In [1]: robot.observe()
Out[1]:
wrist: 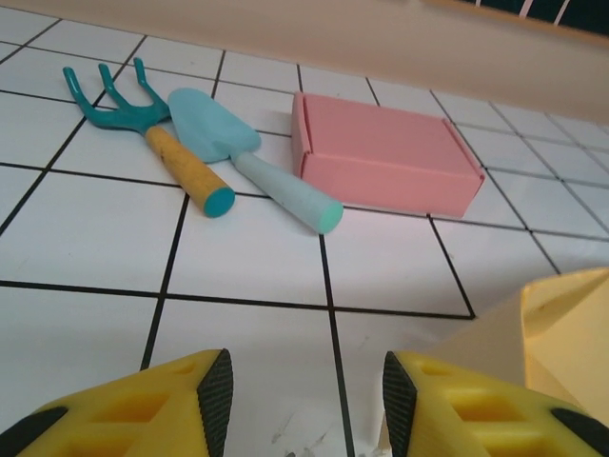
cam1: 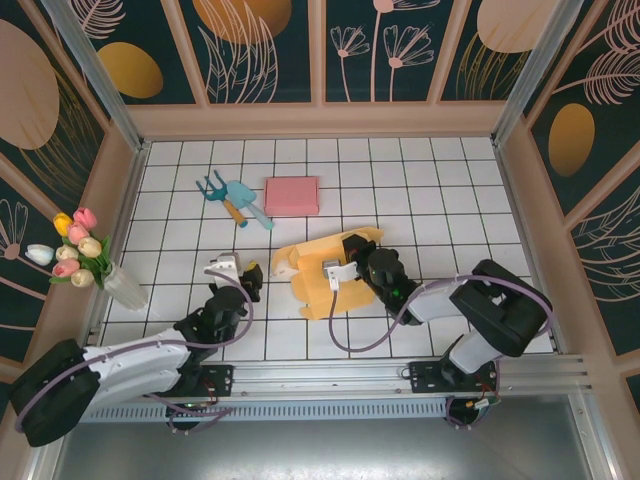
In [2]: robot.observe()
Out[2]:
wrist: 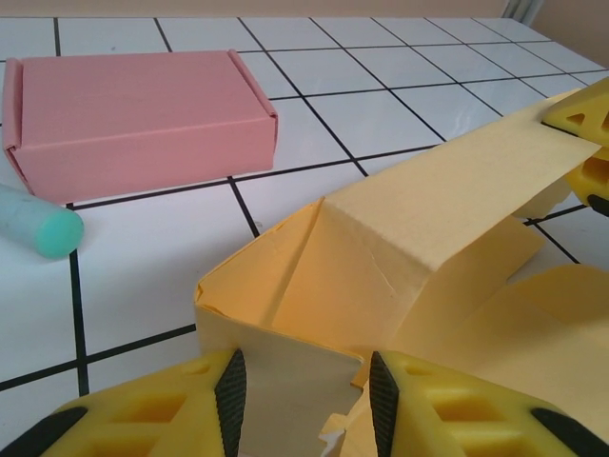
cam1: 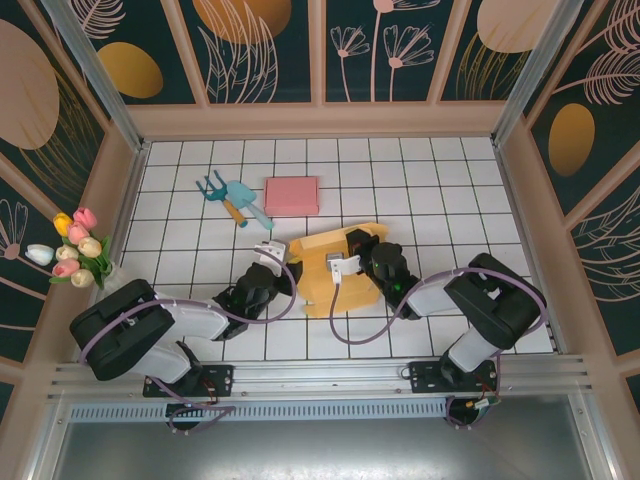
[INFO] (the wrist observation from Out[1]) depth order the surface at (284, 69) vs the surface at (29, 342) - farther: surface at (284, 69)
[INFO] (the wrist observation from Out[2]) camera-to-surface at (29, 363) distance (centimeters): 16.2
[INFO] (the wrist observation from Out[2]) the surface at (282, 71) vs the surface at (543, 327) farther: surface at (282, 71)
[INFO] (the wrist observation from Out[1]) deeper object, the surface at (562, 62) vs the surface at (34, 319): surface at (562, 62)
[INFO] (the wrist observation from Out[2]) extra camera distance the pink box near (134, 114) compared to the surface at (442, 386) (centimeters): 15.6
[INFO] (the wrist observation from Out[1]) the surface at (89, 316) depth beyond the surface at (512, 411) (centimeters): 13.0
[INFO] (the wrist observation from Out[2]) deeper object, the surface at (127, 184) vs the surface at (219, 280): surface at (127, 184)
